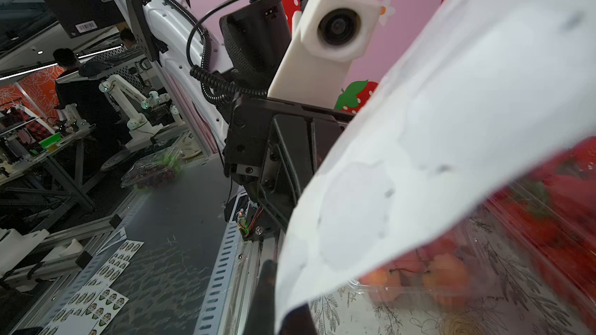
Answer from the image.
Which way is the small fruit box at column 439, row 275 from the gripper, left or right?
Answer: It's right for the small fruit box at column 439, row 275.
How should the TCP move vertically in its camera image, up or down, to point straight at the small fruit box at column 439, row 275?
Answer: Down.
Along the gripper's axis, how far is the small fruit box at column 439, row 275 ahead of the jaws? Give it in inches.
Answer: About 3.8 in along the axis.
